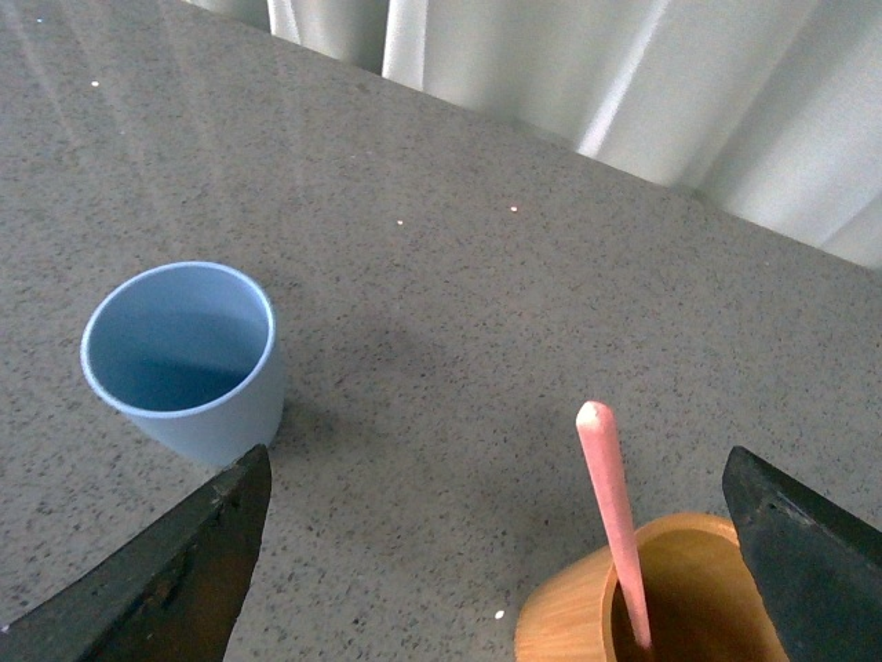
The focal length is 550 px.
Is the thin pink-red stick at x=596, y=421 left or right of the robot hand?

right

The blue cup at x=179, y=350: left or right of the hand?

left

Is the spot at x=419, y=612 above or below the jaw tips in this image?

below

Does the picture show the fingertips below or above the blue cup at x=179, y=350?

below

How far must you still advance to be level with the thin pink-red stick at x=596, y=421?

approx. 2.5cm

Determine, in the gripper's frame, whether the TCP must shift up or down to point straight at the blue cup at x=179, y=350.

down

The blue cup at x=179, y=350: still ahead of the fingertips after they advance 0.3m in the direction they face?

no

